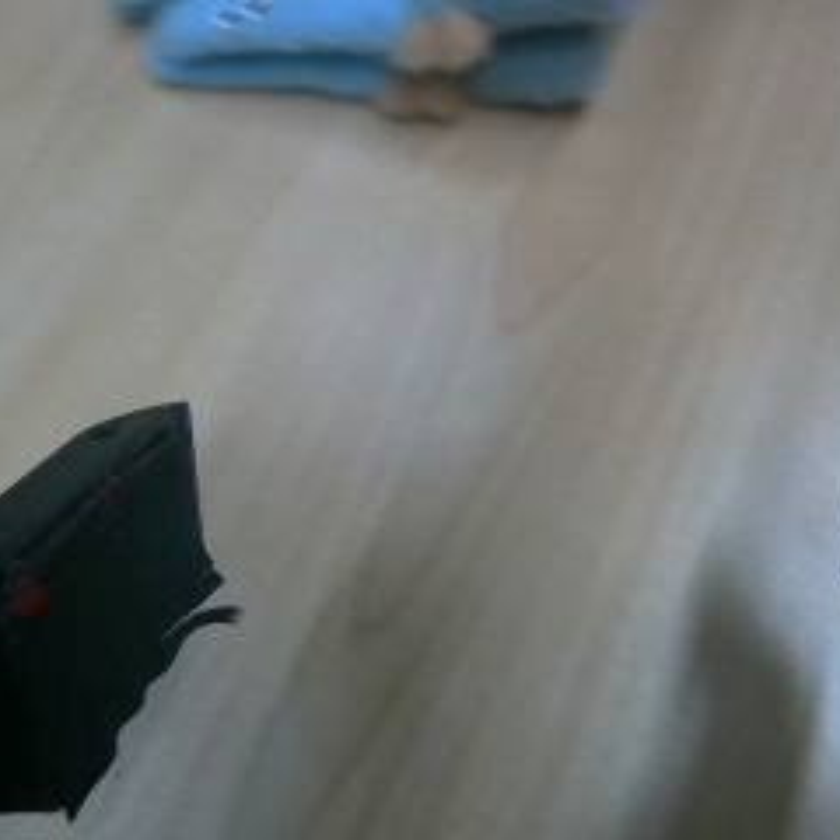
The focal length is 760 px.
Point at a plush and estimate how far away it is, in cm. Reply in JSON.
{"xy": [421, 57], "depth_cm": 15.2}
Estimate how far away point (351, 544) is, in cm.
12.3
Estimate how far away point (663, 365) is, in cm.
13.3
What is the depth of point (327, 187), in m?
0.16
